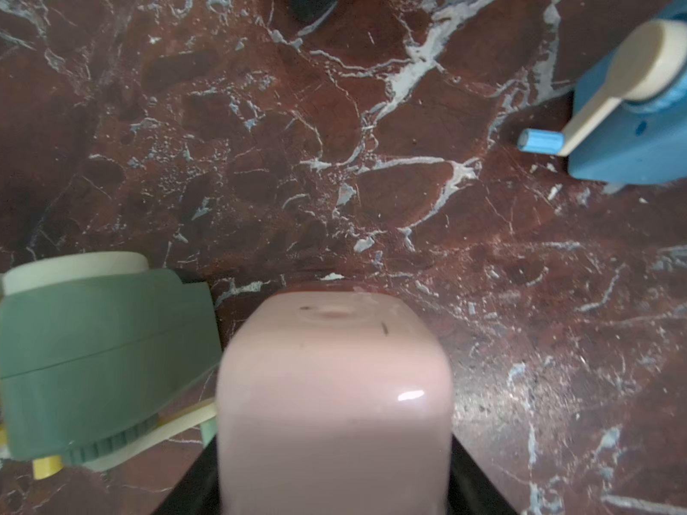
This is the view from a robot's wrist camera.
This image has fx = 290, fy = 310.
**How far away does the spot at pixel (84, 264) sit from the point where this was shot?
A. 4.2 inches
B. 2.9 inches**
A. 4.2 inches

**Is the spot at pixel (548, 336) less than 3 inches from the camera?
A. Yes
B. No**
B. No

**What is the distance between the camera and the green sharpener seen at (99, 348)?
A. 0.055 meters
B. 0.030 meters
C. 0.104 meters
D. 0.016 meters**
C. 0.104 meters

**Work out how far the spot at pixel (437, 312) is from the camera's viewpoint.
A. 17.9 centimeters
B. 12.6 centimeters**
A. 17.9 centimeters

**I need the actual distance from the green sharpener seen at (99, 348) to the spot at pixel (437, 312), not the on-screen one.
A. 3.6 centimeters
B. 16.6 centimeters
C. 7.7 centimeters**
B. 16.6 centimeters

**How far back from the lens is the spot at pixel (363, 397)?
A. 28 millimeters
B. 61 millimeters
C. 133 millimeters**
B. 61 millimeters

